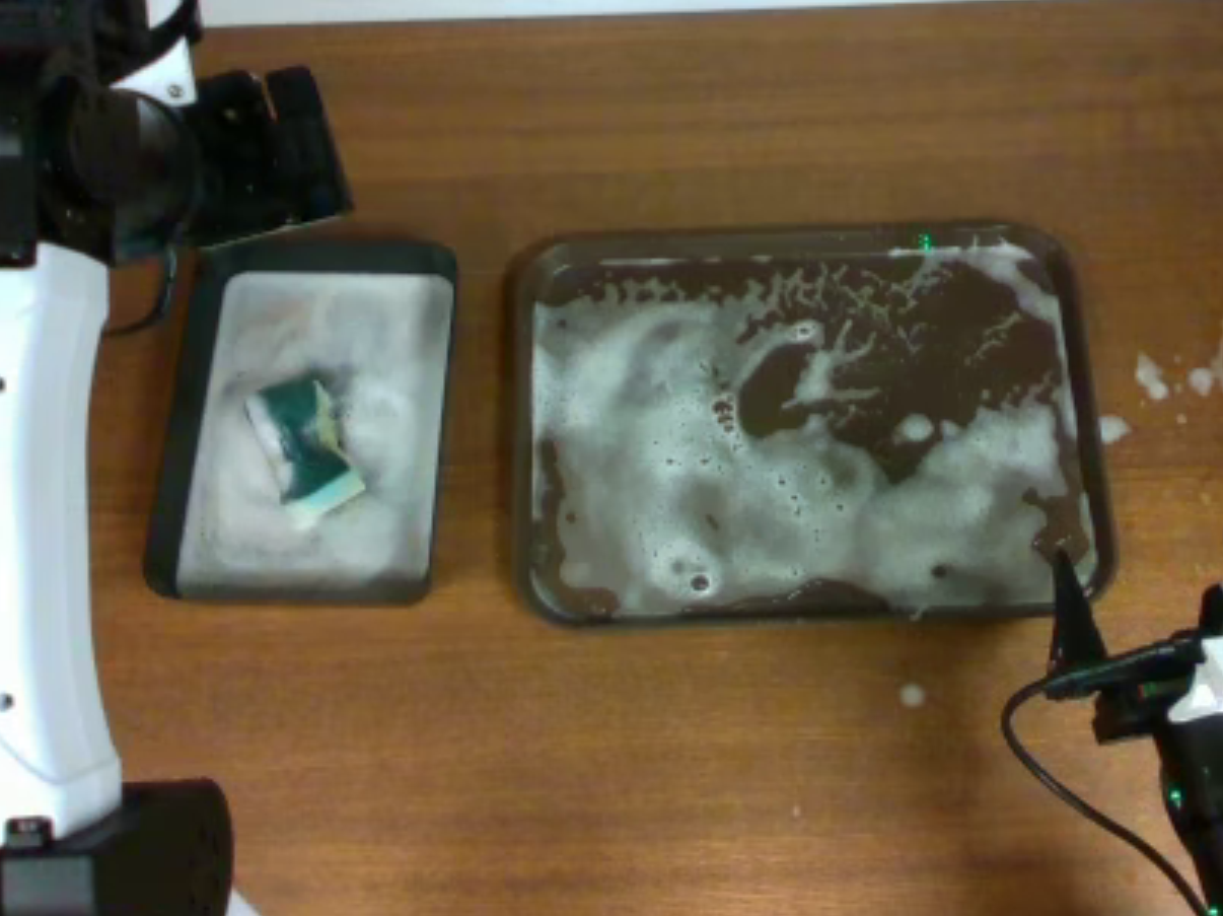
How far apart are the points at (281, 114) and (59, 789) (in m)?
0.323
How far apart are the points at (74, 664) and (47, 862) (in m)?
0.063
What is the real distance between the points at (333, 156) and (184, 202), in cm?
7.9
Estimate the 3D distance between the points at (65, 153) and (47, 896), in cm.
22.1
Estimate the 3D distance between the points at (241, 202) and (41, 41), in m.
0.135
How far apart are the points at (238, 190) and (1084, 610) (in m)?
0.464
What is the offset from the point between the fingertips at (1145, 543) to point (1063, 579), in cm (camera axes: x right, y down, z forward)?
-5.1, 1.8, -2.0
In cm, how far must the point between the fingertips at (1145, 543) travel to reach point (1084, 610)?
6.9
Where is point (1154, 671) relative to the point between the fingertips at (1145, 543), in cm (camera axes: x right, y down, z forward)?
-1.8, 5.9, -6.9
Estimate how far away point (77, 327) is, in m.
0.440
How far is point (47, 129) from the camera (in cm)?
42.1
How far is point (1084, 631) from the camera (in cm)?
71.7
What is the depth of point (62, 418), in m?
0.437
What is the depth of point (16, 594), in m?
0.412
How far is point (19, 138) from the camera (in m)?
0.413
